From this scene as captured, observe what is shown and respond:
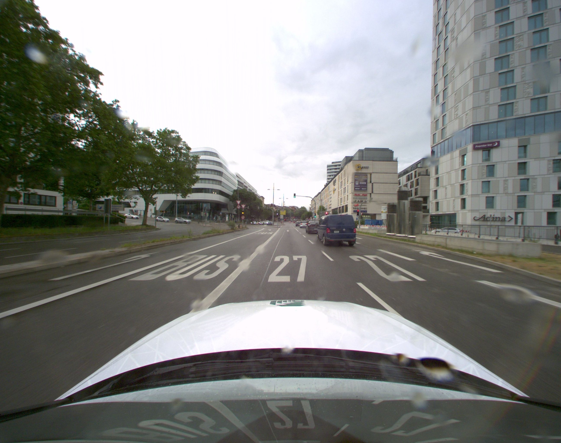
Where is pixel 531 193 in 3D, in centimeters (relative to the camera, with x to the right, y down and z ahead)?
(4246, -462, 3600)

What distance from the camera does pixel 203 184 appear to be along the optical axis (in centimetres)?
7818

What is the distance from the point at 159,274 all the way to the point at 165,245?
7861 mm

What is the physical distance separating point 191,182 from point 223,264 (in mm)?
37722

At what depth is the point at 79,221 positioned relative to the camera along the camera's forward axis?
88.7 ft

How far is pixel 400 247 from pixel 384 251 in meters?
2.25

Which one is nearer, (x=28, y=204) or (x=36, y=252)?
(x=36, y=252)

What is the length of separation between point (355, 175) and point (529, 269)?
6411 cm

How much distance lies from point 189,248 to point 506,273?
1312 cm

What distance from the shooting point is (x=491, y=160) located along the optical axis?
38534mm

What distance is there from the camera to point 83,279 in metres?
5.51

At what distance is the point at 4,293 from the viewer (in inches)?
174

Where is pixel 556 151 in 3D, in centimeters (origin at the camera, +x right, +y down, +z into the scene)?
(4500, -1127, 3469)

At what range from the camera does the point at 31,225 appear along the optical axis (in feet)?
72.3

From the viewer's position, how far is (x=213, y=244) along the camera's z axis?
14.1m

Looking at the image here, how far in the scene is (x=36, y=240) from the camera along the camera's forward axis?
16.5m

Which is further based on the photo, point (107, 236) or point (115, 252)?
point (107, 236)

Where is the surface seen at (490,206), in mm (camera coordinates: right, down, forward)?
(38051, -2581, 38829)

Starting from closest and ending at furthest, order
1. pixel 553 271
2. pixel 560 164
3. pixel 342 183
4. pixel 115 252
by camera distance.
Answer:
pixel 553 271
pixel 115 252
pixel 560 164
pixel 342 183

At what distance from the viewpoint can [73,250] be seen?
11.8 meters

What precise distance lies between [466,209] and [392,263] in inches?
1851

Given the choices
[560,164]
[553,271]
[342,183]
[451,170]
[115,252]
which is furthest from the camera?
[342,183]

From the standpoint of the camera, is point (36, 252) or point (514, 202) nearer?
point (36, 252)
